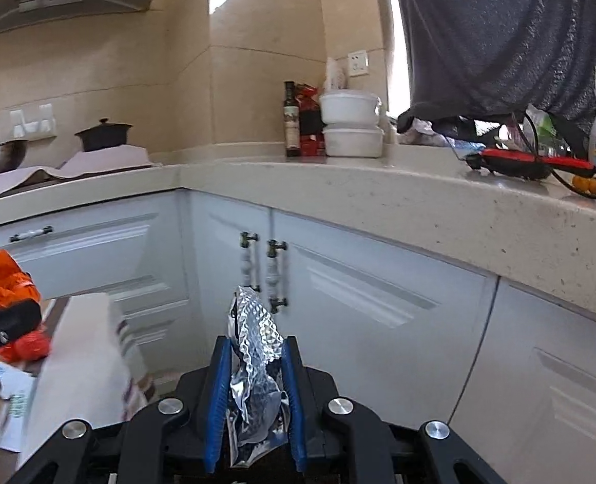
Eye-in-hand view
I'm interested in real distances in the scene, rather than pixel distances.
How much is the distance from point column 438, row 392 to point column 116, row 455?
313 millimeters.
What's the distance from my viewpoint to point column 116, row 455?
55 millimeters.
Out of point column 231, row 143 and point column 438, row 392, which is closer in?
Point column 438, row 392.
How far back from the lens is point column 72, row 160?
731 millimeters.
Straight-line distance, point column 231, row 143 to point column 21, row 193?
598 millimeters.
